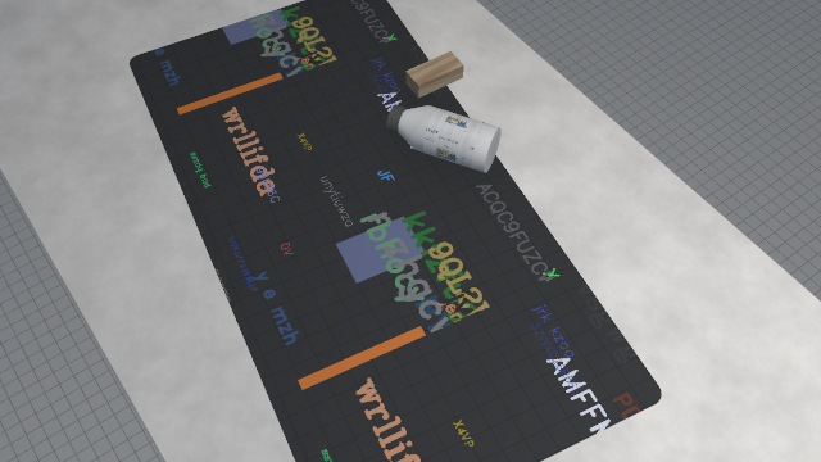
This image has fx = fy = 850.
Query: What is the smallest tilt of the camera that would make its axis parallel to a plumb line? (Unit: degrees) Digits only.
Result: 34
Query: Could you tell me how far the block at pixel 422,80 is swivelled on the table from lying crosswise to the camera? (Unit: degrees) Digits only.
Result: 31
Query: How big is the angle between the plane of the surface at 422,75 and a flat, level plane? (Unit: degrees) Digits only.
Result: 1
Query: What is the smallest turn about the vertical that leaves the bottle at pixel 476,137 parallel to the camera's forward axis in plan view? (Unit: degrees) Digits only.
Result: 65
